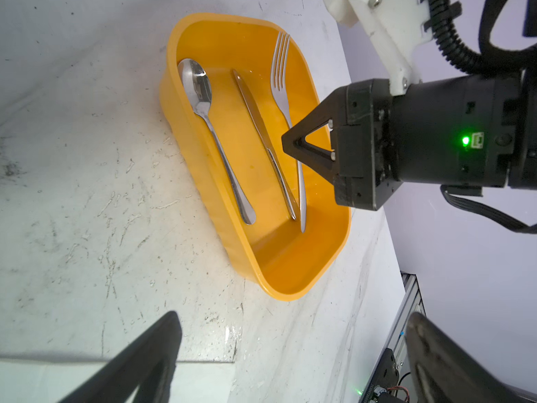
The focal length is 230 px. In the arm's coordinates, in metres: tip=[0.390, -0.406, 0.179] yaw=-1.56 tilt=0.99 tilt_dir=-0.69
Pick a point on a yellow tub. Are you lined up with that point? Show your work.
Yellow tub: at (280, 257)
Going straight down, the gripper lands at: (167, 288)
Offset right in the image ≈ 0.120 m
Offset up in the image ≈ 0.022 m
Image right, in the arm's axes = (cos(yaw), sin(yaw)) = (cos(-1.56), sin(-1.56)) = (0.011, -1.000)
Image up, in the arm's axes = (-sin(yaw), cos(yaw)) = (1.000, 0.011)
Move = offset right × image right + offset up × image up = 0.120 × (0.011, -1.000) + 0.022 × (1.000, 0.011) = (0.023, -0.120) m
Target = tip + move = (0.390, -0.406) + (0.023, -0.120) = (0.413, -0.526) m
Distance to move = √(0.023² + (-0.120)²) = 0.122 m
Lined up (within 0.02 m)? 0.122 ≥ 0.02, so no
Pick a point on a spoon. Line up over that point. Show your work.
Spoon: at (195, 81)
Going straight down, the gripper lands at: (167, 288)
Offset right in the image ≈ -0.005 m (measured parallel to the ground, though from here the point appears right of the landing spot)
Offset up in the image ≈ 0.172 m
Image right, in the arm's axes = (cos(yaw), sin(yaw)) = (cos(-1.56), sin(-1.56)) = (0.011, -1.000)
Image up, in the arm's axes = (-sin(yaw), cos(yaw)) = (1.000, 0.011)
Move = offset right × image right + offset up × image up = -0.005 × (0.011, -1.000) + 0.172 × (1.000, 0.011) = (0.172, 0.007) m
Target = tip + move = (0.390, -0.406) + (0.172, 0.007) = (0.562, -0.399) m
Distance to move = √(0.172² + 0.007²) = 0.172 m
Lined up already (within 0.02 m)? 0.172 ≥ 0.02, so no
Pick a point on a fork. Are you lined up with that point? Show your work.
Fork: at (278, 69)
Going straight down, the gripper lands at: (167, 288)
Offset right in the image ≈ 0.083 m
Offset up in the image ≈ 0.227 m
Image right, in the arm's axes = (cos(yaw), sin(yaw)) = (cos(-1.56), sin(-1.56)) = (0.011, -1.000)
Image up, in the arm's axes = (-sin(yaw), cos(yaw)) = (1.000, 0.011)
Move = offset right × image right + offset up × image up = 0.083 × (0.011, -1.000) + 0.227 × (1.000, 0.011) = (0.228, -0.081) m
Target = tip + move = (0.390, -0.406) + (0.228, -0.081) = (0.618, -0.487) m
Distance to move = √(0.228² + (-0.081)²) = 0.242 m
Lined up (within 0.02 m)? 0.242 ≥ 0.02, so no
